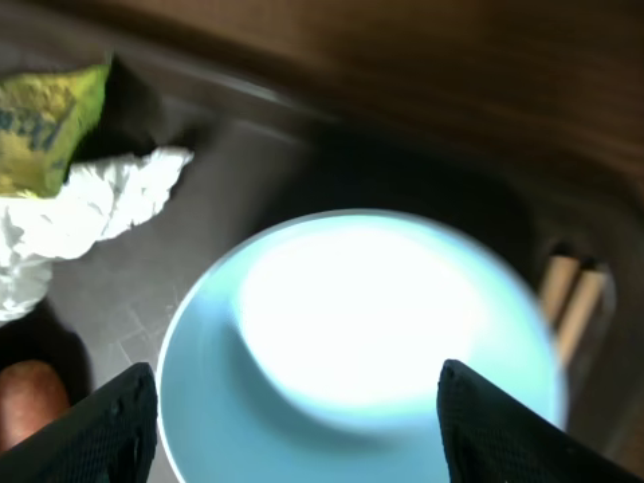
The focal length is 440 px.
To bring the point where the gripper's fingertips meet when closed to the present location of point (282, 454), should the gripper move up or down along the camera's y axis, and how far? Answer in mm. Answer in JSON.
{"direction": "down", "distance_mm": 50}

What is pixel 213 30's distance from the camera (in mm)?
157

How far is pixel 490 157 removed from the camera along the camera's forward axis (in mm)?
168

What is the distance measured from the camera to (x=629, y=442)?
0.629 ft

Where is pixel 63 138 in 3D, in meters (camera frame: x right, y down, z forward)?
(-0.084, -0.033, 0.134)

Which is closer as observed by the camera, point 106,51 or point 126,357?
point 106,51

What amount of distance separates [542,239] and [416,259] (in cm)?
4.9

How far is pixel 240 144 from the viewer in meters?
0.163

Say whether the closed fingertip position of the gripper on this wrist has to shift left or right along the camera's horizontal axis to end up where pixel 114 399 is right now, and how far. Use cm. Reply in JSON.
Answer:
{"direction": "left", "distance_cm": 2.8}

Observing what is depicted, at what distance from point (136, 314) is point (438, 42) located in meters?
0.157

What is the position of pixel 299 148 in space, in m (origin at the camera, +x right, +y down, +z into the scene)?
(-0.009, -0.035, 0.164)

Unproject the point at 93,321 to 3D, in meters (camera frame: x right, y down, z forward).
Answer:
(-0.095, 0.033, 0.173)

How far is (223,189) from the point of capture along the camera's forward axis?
0.166 metres

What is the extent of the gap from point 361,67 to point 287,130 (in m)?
0.036

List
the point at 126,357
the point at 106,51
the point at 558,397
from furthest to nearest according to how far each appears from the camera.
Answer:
the point at 126,357 > the point at 106,51 > the point at 558,397

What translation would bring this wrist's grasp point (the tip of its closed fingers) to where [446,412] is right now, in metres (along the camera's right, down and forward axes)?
(0.034, 0.001, -0.002)

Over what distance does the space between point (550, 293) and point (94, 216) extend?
0.170 meters

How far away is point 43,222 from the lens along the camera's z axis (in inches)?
5.62

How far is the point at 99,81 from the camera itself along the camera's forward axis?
14.2 centimetres

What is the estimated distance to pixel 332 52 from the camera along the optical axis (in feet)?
0.525

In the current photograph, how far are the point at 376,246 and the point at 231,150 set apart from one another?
0.066m

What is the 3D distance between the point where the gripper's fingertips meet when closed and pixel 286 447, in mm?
93

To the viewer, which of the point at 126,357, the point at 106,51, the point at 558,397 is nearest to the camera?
the point at 558,397

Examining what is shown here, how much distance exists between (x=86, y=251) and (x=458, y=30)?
6.19 inches

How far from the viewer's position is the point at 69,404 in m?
0.171

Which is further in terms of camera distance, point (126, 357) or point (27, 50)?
point (126, 357)
